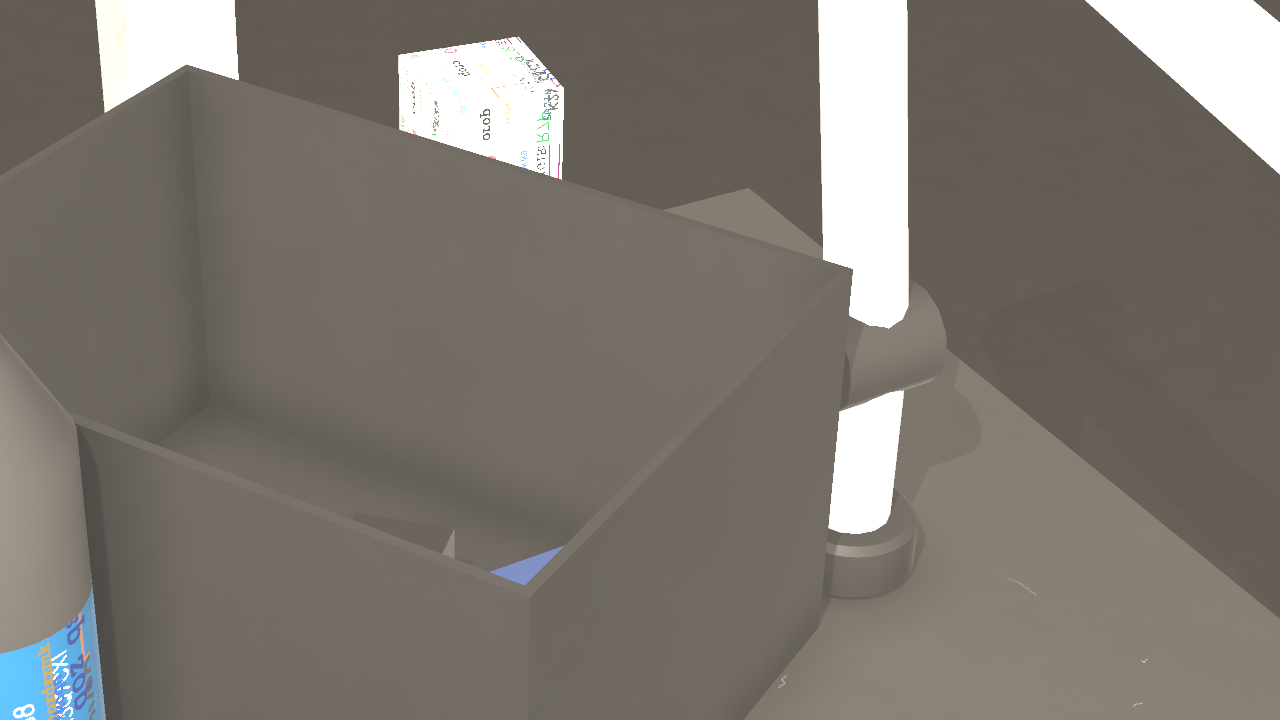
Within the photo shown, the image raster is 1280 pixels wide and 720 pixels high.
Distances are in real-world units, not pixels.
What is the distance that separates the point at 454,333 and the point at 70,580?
0.345 m

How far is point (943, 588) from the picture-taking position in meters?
1.377

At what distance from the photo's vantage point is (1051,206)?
3461mm

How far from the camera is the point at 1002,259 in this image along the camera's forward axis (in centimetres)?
333.6

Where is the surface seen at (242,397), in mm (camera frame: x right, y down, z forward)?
(-230, 22, 1477)

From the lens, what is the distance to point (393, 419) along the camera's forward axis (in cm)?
142.4

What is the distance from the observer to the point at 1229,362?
123.80 inches

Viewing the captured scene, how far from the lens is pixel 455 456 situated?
141.3 centimetres

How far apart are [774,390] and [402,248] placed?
0.890ft

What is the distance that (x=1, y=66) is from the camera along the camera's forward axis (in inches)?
145.48

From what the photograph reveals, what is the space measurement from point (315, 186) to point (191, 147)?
82 millimetres

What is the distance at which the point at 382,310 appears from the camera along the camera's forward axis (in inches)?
54.65

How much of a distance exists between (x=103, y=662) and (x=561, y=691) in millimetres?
235

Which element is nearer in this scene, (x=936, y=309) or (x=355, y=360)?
(x=936, y=309)

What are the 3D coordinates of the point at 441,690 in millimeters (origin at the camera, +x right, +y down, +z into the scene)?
(-82, 137, 1055)

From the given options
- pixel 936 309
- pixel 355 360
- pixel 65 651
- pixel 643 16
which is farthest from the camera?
pixel 643 16

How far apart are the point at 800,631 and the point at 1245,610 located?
0.248m

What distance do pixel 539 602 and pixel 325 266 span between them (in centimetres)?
42.9

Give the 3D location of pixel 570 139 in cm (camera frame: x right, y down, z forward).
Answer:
(-9.7, -30.9, 357.2)

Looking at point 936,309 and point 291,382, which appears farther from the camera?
point 291,382

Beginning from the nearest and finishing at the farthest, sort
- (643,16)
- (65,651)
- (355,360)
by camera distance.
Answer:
(65,651)
(355,360)
(643,16)

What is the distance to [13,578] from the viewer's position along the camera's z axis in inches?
41.18

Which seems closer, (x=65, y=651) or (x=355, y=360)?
(x=65, y=651)
